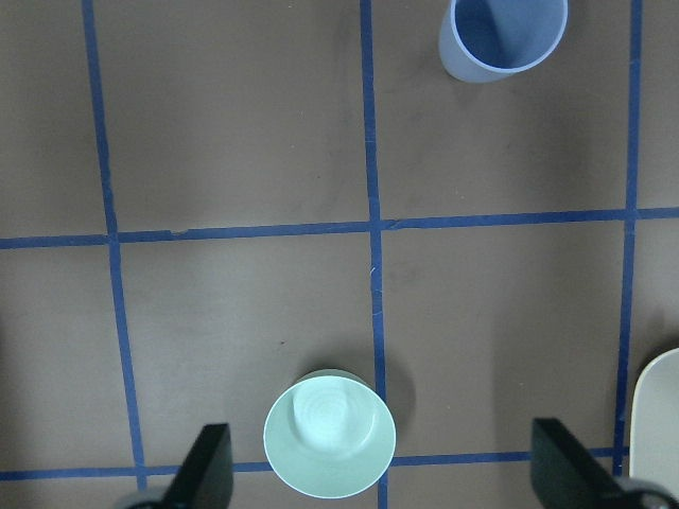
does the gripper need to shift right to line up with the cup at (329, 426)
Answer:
No.
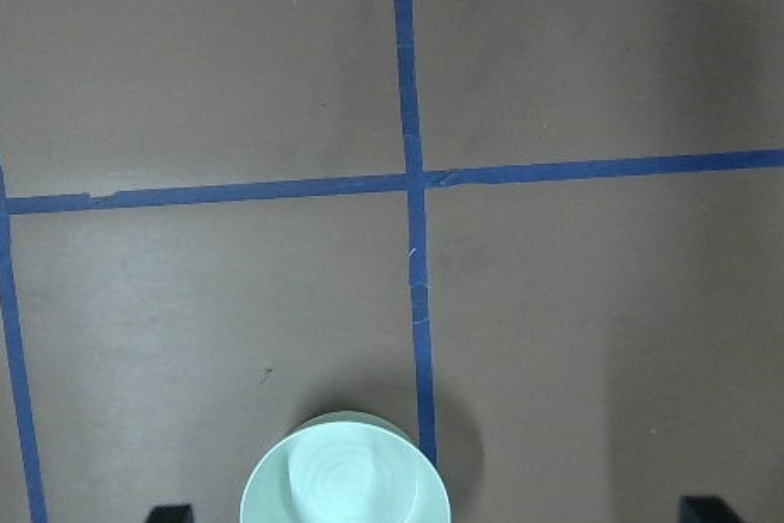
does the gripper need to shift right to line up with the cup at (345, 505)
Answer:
No.
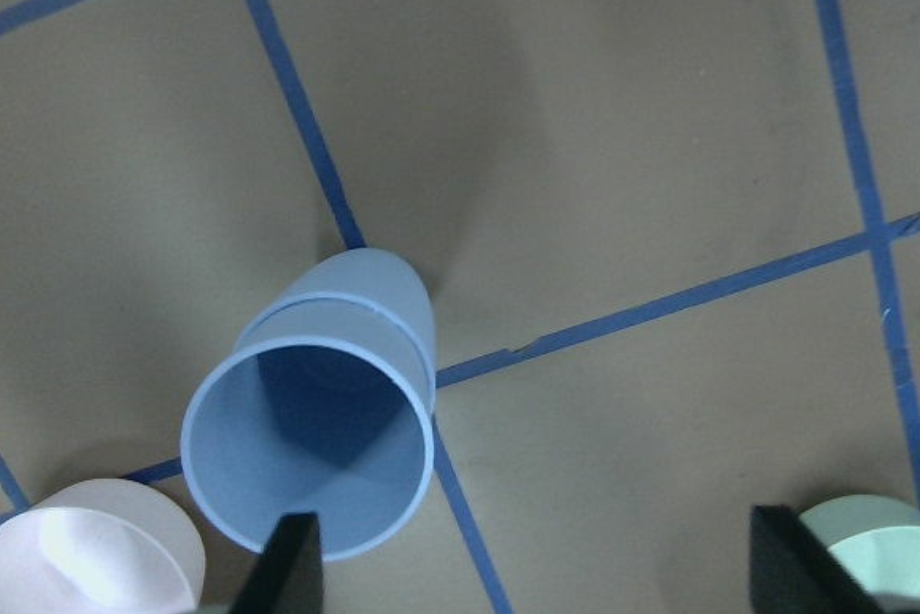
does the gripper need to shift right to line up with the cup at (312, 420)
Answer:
No.
